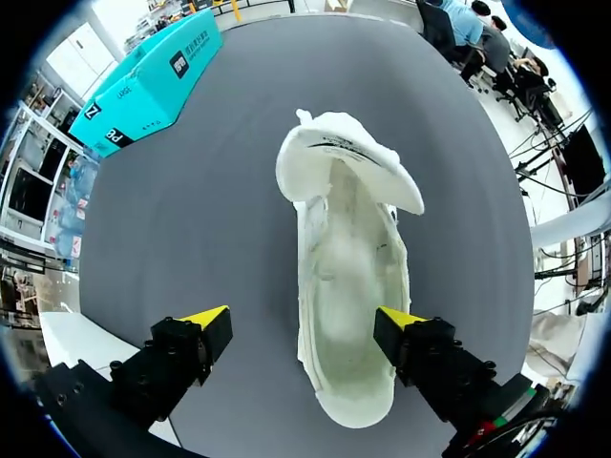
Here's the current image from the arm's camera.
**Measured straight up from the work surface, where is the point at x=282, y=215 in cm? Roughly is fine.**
0

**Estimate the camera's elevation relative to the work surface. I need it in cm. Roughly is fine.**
22

